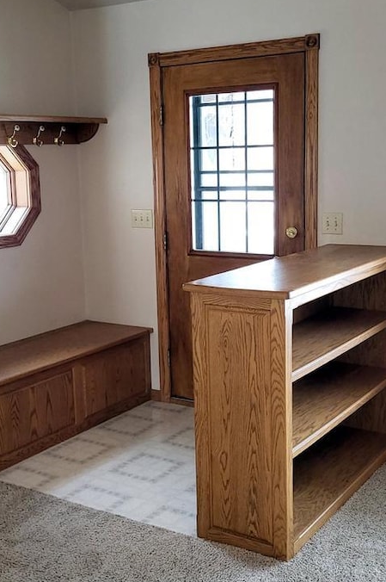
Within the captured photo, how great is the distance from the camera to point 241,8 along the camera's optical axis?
12.1ft

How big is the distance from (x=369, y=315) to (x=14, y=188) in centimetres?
198

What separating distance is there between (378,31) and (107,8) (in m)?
1.54

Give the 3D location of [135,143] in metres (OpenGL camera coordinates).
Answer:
(-0.32, 0.82, -4.15)

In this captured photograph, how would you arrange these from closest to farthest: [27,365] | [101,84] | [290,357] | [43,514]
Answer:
[290,357] → [43,514] → [27,365] → [101,84]

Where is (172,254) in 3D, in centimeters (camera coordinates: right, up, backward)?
(-11, 20, -416)

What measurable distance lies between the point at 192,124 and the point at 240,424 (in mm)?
1895

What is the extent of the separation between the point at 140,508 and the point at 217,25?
235 centimetres

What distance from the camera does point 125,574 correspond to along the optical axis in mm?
2552

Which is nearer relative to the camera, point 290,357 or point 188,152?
point 290,357

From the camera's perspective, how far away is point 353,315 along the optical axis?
346 centimetres

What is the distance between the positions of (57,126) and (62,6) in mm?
680

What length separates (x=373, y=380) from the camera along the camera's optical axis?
3.40 m

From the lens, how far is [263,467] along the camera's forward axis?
2612 mm

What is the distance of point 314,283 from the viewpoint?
8.50 feet

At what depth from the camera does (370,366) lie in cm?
360

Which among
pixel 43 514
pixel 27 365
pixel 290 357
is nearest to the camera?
pixel 290 357

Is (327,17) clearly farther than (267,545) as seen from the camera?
Yes

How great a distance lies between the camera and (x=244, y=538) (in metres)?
2.70

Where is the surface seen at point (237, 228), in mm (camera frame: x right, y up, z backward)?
(232, 324, -3927)

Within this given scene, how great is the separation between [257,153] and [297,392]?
1266 mm

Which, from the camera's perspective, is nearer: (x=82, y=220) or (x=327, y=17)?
(x=327, y=17)

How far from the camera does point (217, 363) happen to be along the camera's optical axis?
2631 millimetres
